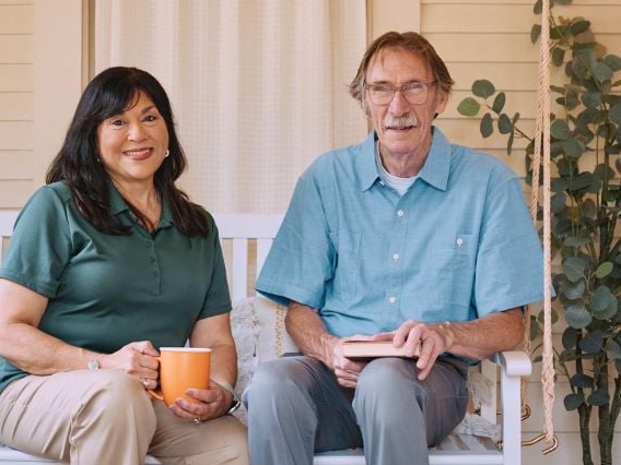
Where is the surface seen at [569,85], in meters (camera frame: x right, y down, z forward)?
(0.78, -0.44, 3.06)

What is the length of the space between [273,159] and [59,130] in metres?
0.67

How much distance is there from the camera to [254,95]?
116 inches

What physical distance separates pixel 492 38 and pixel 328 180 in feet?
3.50

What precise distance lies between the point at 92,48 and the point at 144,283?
1.25m

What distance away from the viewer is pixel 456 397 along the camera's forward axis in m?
2.15

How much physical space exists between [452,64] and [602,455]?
4.24 ft

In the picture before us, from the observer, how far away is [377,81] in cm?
232

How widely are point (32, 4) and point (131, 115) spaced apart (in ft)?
3.54

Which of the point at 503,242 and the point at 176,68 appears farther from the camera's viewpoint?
the point at 176,68

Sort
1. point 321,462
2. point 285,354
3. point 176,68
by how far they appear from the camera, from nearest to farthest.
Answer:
1. point 321,462
2. point 285,354
3. point 176,68

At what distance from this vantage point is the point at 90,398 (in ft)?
6.00

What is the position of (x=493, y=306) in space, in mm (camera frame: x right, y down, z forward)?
(403, 162, 2227)

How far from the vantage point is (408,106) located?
7.57 ft

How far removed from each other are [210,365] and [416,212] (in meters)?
0.59

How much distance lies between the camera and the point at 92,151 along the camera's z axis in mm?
2205

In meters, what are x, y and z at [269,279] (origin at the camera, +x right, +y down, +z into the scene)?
(-0.10, 0.11, 2.36)

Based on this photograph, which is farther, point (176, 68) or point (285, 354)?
point (176, 68)

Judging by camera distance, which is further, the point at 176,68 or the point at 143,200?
the point at 176,68

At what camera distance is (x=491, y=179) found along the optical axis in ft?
7.62

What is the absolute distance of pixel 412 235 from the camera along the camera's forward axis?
2307 millimetres

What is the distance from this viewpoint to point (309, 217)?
2.38 m

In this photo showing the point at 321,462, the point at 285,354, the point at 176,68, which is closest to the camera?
the point at 321,462
